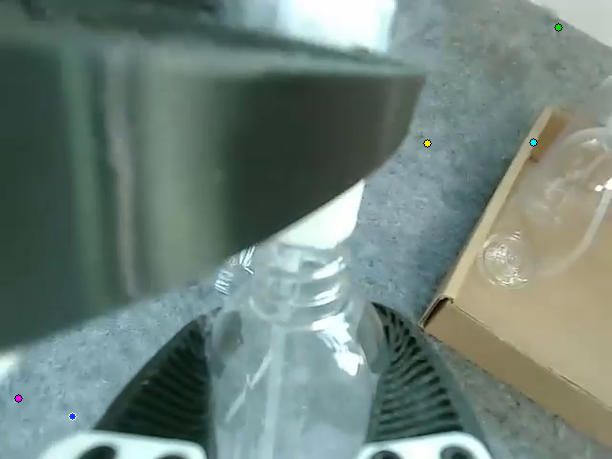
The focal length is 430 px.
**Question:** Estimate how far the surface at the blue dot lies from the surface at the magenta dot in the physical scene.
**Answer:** ~27 millimeters

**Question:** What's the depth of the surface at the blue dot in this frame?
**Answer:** About 194 millimeters from the camera.

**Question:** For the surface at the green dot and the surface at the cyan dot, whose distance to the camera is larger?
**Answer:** That would be the surface at the green dot.

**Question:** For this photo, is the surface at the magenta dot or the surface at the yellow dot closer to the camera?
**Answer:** The surface at the magenta dot is the nearer one.

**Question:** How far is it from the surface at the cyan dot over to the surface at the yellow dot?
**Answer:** I'd say 68 millimeters.

